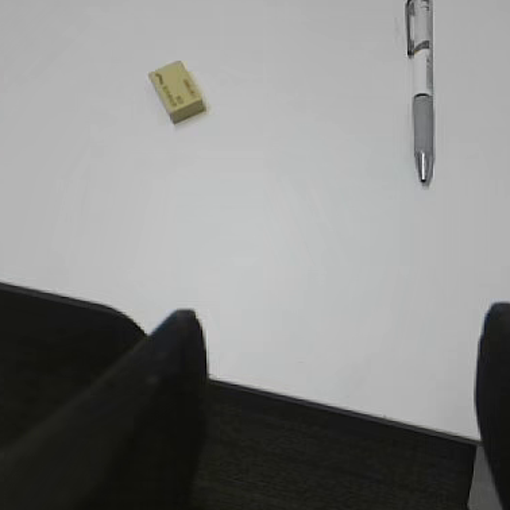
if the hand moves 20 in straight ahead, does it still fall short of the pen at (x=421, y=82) nope
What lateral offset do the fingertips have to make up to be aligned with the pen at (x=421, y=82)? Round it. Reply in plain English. Measured sideways from the fingers, the position of the pen at (x=421, y=82) is 5 cm right.
